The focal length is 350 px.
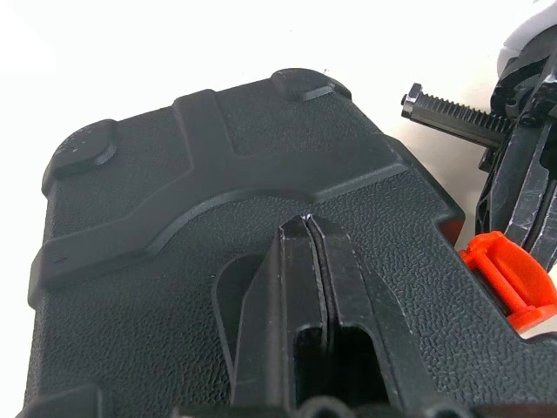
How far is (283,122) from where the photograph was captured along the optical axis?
0.444 feet

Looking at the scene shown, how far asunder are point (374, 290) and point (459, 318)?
30mm

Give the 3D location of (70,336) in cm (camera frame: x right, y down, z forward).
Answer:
(-5.6, 3.4, 9.2)

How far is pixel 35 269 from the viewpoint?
0.355 ft

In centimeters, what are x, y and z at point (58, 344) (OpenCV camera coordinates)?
(-5.8, 3.6, 9.1)

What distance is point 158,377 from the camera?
0.08m

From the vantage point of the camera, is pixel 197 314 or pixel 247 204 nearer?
pixel 197 314

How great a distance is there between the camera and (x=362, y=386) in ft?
0.19

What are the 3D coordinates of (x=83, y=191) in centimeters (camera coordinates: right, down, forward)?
(-7.2, -0.7, 12.7)

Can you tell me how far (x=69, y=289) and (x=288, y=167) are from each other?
0.08 m

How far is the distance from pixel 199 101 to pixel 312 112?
0.05m

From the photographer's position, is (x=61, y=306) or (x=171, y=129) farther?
(x=171, y=129)

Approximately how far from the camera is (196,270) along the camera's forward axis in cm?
9.8

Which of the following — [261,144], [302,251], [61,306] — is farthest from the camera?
[261,144]

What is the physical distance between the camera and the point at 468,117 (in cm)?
14.2

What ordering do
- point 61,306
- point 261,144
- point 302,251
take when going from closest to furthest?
point 302,251, point 61,306, point 261,144

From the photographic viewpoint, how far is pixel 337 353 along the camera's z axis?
2.37 inches

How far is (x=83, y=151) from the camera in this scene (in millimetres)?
137

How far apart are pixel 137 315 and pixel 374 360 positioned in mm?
66

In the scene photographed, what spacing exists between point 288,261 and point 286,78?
102 mm

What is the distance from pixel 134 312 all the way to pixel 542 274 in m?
0.11

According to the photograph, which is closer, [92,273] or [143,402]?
[143,402]

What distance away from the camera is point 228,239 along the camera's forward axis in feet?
0.34
